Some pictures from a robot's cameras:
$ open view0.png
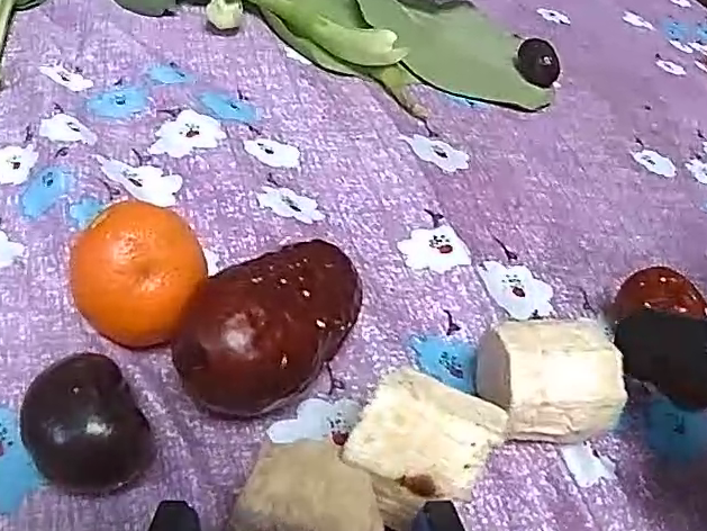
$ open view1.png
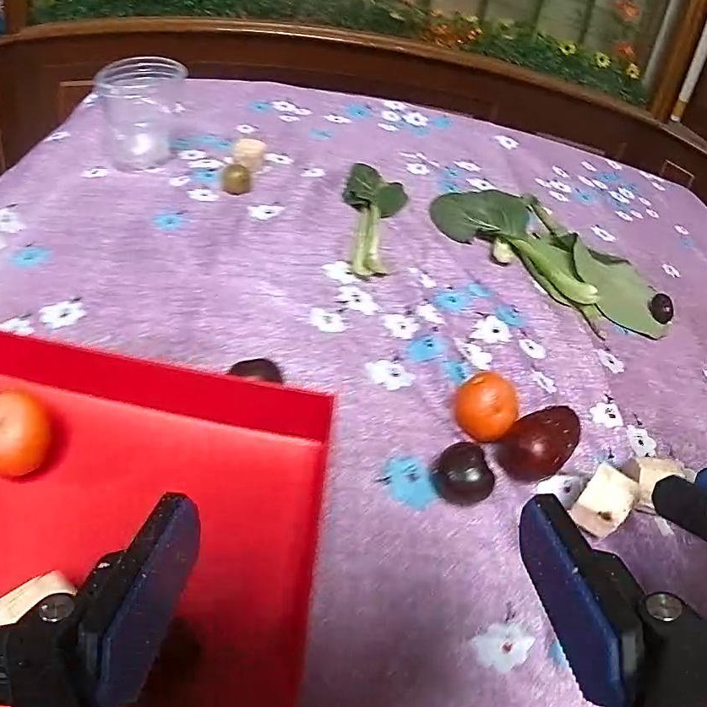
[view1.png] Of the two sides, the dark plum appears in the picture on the right.
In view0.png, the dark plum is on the left.
